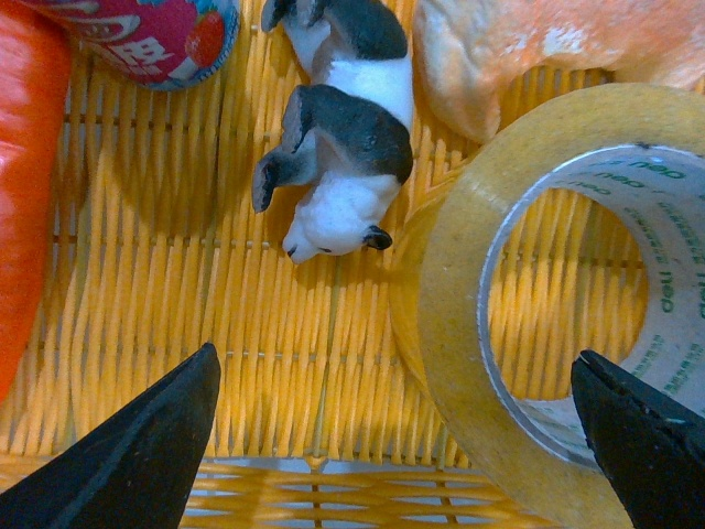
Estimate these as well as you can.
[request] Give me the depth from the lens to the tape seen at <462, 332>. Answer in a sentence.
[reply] The tape seen at <462, 332> is at a depth of 104 mm.
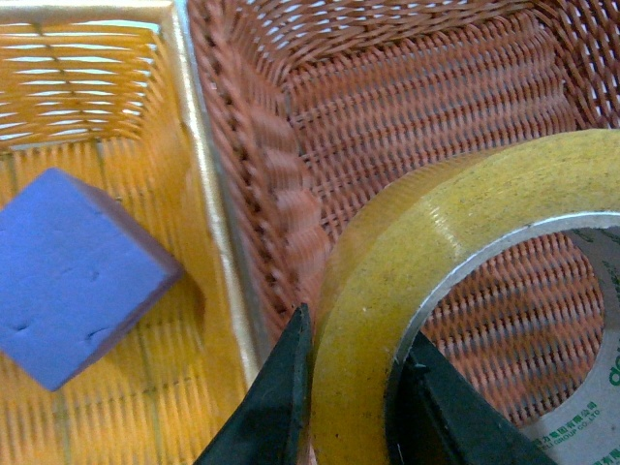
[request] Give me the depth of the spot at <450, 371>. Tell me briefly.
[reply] The spot at <450, 371> is at a depth of 73 mm.
